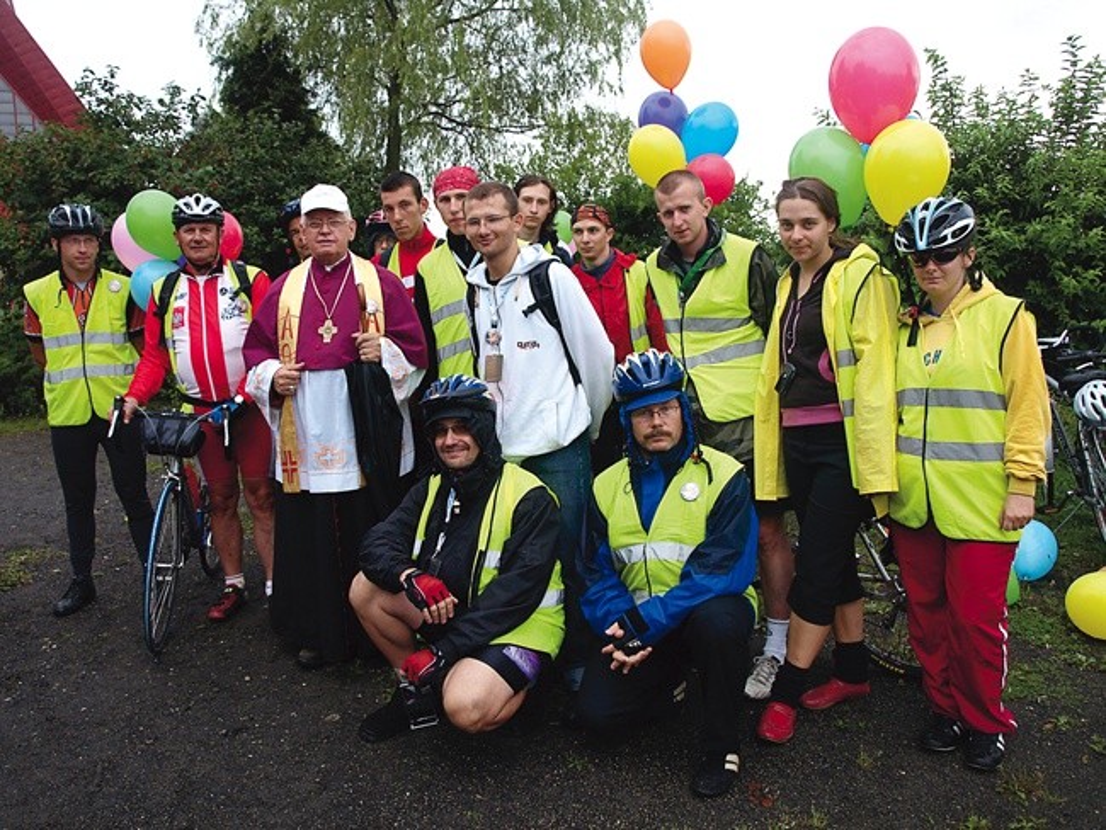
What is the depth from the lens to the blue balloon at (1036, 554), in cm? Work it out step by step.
Edges: (1041, 522), (1024, 582)
True size parallel to the image plane ~ 38.2 cm
Size in pixels = sqrt((1041 - 1024)**2 + (582 - 522)**2) = 62 px
Focal length ~ 830 px
Distance from the camera = focal length * true size / size in pixels = 830 * 38.2 / 62 = 511.4 cm
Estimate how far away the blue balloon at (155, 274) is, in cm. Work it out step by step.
Edges: (175, 263), (140, 308)
True size parallel to the image plane ~ 34.9 cm
Size in pixels = sqrt((175 - 140)**2 + (308 - 263)**2) = 57 px
Distance from the camera = focal length * true size / size in pixels = 830 * 34.9 / 57 = 508.2 cm
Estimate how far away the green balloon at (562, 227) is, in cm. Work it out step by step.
Edges: (562, 210), (563, 244)
True size parallel to the image plane ~ 31.1 cm
Size in pixels = sqrt((563 - 562)**2 + (244 - 210)**2) = 34 px
Distance from the camera = focal length * true size / size in pixels = 830 * 31.1 / 34 = 759.2 cm
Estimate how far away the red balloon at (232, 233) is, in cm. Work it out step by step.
Edges: (231, 213), (226, 260)
True size parallel to the image plane ~ 31.7 cm
Size in pixels = sqrt((231 - 226)**2 + (260 - 213)**2) = 47 px
Distance from the camera = focal length * true size / size in pixels = 830 * 31.7 / 47 = 559.8 cm
